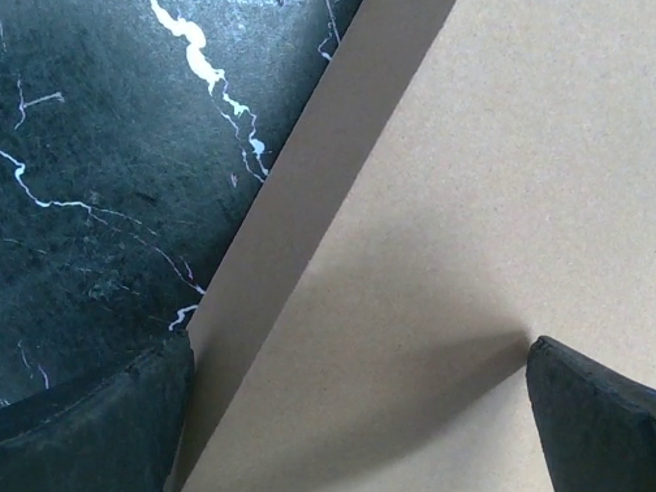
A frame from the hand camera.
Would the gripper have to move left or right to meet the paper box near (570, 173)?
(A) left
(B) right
(B) right

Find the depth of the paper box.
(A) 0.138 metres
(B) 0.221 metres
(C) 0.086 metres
(A) 0.138 metres

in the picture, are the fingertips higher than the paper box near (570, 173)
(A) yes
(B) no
(B) no

